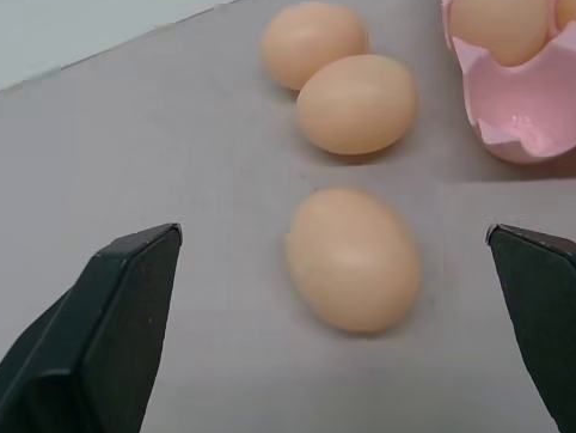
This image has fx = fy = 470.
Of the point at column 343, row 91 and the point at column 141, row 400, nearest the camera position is the point at column 141, row 400.
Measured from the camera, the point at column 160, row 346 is 9 cm away.
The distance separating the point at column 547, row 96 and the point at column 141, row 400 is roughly 18 cm.
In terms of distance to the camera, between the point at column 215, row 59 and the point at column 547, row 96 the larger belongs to the point at column 215, row 59.
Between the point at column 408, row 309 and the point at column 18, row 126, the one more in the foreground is the point at column 408, row 309.
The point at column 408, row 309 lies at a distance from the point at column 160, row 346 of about 8 cm.
